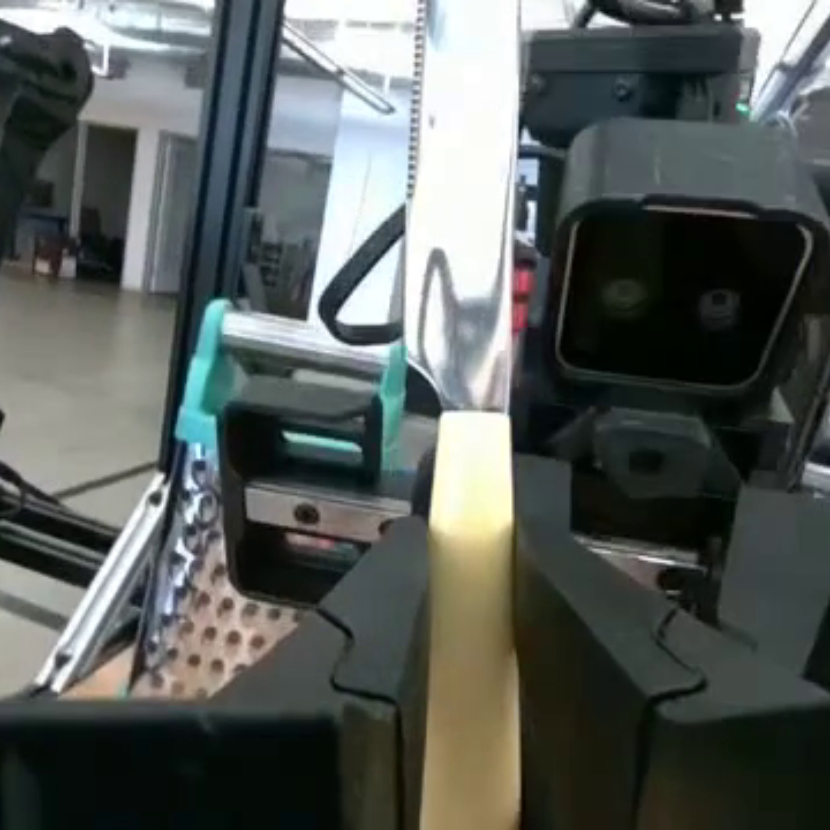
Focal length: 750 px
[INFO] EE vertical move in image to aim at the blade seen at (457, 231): up
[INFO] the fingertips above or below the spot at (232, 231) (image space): below
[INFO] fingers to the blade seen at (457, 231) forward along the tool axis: 5 mm
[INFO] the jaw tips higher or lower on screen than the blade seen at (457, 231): lower
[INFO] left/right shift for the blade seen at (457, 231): 2 mm to the left
